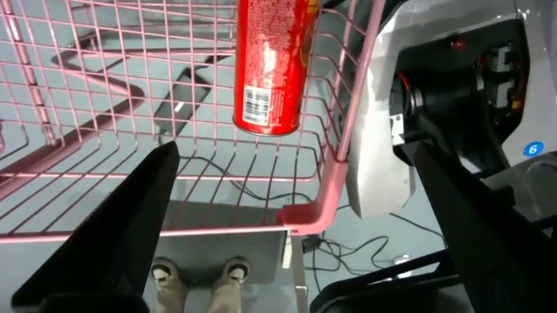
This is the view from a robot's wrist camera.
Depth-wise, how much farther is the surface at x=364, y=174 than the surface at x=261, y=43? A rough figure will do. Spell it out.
Twenty-three inches
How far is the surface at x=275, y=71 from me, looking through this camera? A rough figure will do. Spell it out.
Nine inches
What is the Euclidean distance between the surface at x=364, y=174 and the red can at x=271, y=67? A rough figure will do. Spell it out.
Twenty-five inches
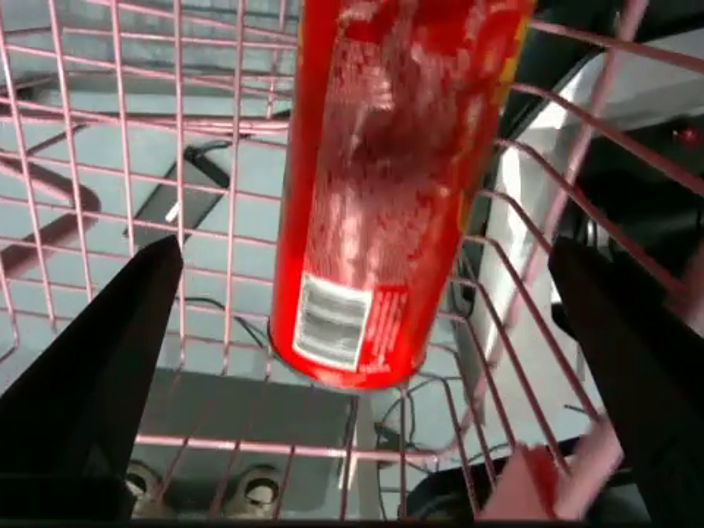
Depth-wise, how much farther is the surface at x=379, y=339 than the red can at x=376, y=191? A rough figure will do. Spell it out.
One inch
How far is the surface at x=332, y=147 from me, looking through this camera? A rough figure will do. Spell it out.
Five inches
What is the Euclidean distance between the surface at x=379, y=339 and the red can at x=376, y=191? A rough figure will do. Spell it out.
Two inches
